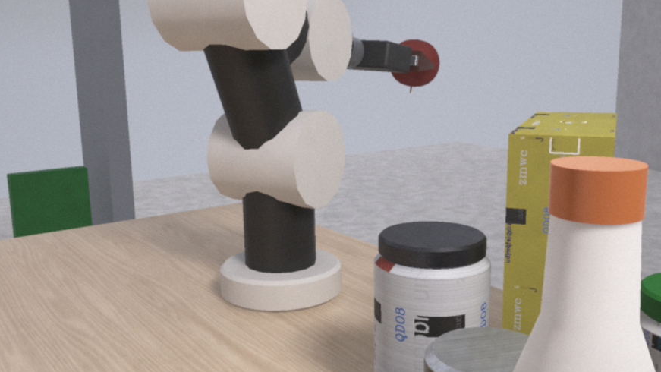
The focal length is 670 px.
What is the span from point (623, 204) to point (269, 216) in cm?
53.2

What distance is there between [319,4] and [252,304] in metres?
0.351

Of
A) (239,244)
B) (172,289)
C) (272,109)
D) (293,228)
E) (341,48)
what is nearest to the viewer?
(272,109)

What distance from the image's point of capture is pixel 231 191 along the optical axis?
73.9 centimetres

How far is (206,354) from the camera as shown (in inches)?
24.19

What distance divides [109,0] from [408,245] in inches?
97.94

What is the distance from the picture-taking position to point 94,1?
8.614ft

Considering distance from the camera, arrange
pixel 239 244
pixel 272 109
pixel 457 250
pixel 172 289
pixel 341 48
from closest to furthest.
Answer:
1. pixel 457 250
2. pixel 272 109
3. pixel 172 289
4. pixel 341 48
5. pixel 239 244

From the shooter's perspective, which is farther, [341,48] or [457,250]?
[341,48]

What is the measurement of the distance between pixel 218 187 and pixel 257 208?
5.7 centimetres

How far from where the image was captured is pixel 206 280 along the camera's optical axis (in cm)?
81.6

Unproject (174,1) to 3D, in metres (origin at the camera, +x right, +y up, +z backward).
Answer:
(-0.143, 0.170, -0.619)

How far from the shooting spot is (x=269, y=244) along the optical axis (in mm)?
723

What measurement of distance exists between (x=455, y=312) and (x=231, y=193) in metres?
0.352

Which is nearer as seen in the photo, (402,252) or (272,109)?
(402,252)

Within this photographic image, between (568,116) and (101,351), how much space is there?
1.518 feet

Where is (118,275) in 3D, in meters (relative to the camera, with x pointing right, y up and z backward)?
(-0.265, -0.111, -0.841)

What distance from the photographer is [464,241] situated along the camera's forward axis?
0.471 metres

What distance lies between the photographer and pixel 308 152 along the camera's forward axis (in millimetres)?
693

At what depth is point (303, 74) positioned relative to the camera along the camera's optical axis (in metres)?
0.809

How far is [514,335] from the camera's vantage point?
13.84 inches

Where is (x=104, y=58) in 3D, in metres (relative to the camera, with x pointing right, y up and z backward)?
(-0.893, 0.505, -2.665)

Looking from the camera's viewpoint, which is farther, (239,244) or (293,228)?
(239,244)
